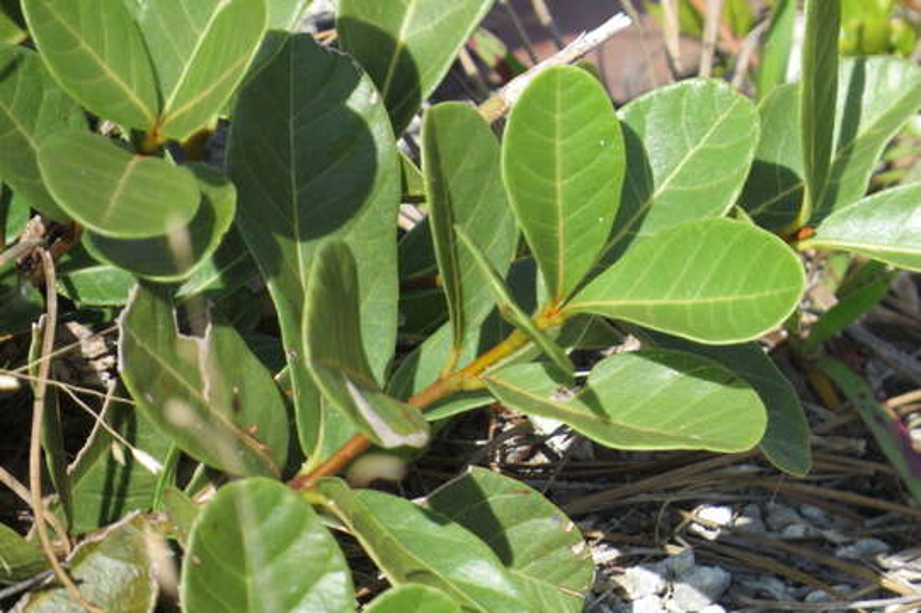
distance from camera to the small stone at (862,549) in centimetres?
47.1

Need depth of the green leaf at (317,198) from the camera. (in centimetres)
36.4

How far off is the plant branch at (554,60) from whoever took this picture in centimetres?
40.9

Depth of the spot at pixel (205,101) from the viewer in centimetres?
34.4

distance from camera to the spot at pixel (509,390) in centimetres?
34.6

camera to the spot at pixel (671,109) distance pls
(in centimetres)
37.7

What's the z-distance of the spot at pixel (532,515) from the camera in centimetres?
37.4

